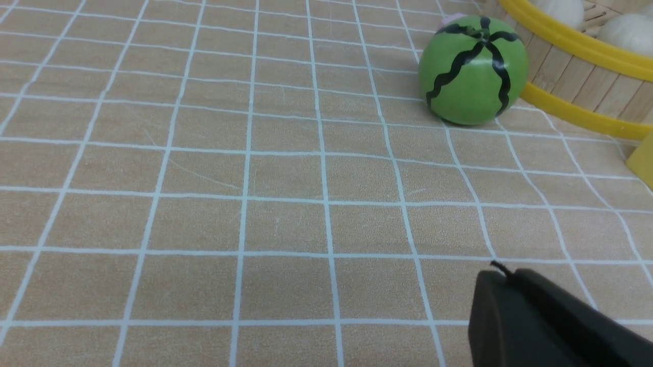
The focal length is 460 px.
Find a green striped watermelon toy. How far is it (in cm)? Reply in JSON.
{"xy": [473, 70], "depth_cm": 30.1}
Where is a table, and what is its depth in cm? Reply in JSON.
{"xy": [255, 213], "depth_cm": 25.9}
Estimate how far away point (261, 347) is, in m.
0.208
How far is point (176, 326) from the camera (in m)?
0.208
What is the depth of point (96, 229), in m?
0.236
